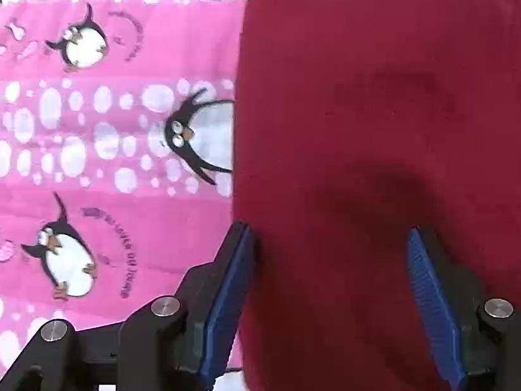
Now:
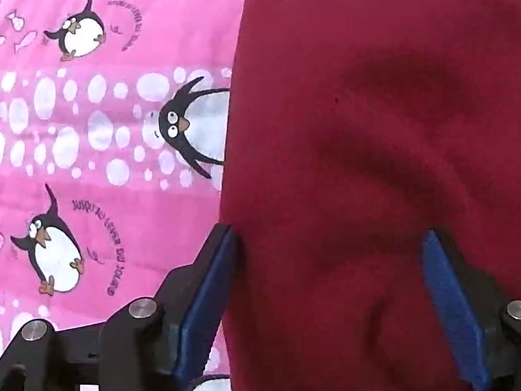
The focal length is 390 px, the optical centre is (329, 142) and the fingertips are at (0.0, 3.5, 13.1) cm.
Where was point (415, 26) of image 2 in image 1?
[404, 38]
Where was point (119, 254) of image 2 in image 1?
[130, 259]
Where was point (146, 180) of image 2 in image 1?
[154, 188]
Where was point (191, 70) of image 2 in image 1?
[194, 81]
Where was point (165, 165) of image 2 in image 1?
[171, 173]
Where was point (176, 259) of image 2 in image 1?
[190, 260]
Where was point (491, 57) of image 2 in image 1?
[474, 64]
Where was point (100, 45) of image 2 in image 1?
[103, 56]
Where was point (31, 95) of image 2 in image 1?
[36, 105]
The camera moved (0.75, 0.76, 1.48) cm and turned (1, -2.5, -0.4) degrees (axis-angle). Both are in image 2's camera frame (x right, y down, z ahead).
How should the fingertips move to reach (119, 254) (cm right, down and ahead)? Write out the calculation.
Match in image 1: (130, 259)
Lens distortion: too large to triangulate
Depth by eye: about 16.5 cm
Right of the camera: about -10.3 cm
Down from the camera: about 5.5 cm
Offset = (right, down, depth) - fingertips = (-10.3, 5.5, 16.5) - (0.0, 3.5, 13.1) = (-10.3, 2.0, 3.4) cm
Between the fingers? no
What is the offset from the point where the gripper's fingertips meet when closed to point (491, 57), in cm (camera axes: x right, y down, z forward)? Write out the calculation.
Match in image 1: (474, 64)
Lens distortion: too large to triangulate
Depth by eye: about 14.5 cm
Right of the camera: about 6.6 cm
Down from the camera: about -3.4 cm
Offset = (right, down, depth) - fingertips = (6.6, -3.4, 14.5) - (0.0, 3.5, 13.1) = (6.6, -6.9, 1.4) cm
Between the fingers? no
